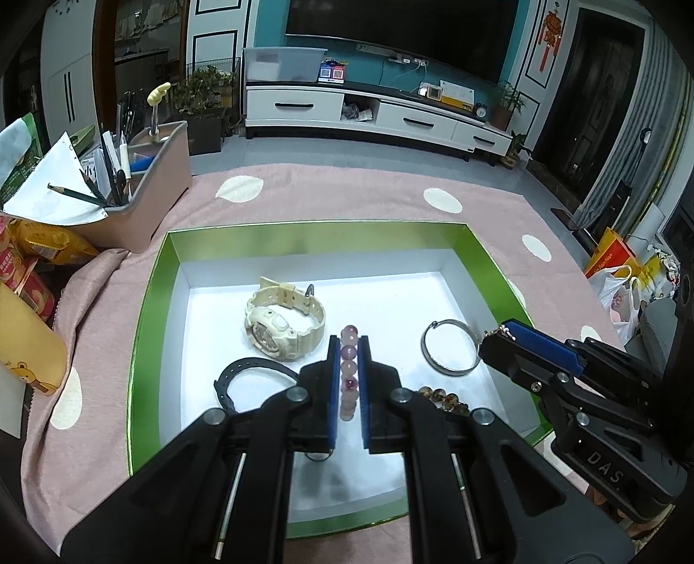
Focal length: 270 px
Depth of the spot at pixel (338, 91) from the viewer? [cm]

The depth is 133.8 centimeters.

Which object lies further away from the lens, the spot at pixel (298, 298) or the spot at pixel (347, 361)?

The spot at pixel (298, 298) is farther.

how far the spot at pixel (338, 91) from the spot at pixel (347, 361)
[cm]

Just about 167.5 centimeters.

How far away does the spot at pixel (429, 258) sit from the point where this was shot? [cm]

Approximately 27.1 centimeters.

